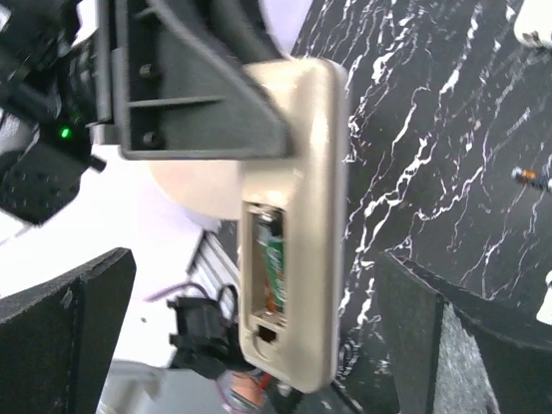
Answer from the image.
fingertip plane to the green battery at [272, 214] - 2.1 cm
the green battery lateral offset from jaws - right 0.7 cm
